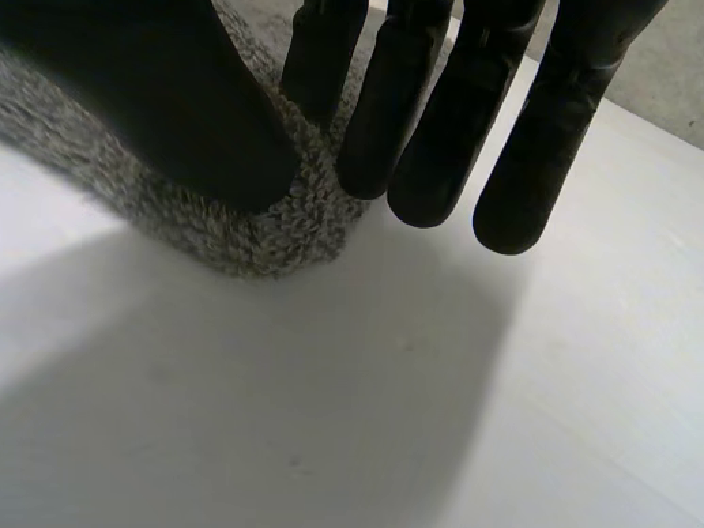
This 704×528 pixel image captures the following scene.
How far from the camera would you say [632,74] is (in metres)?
0.556

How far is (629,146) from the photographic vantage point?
18.32 inches

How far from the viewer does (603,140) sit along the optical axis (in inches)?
17.83

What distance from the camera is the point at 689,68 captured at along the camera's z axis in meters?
0.532

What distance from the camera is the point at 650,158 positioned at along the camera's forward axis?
1.508 ft
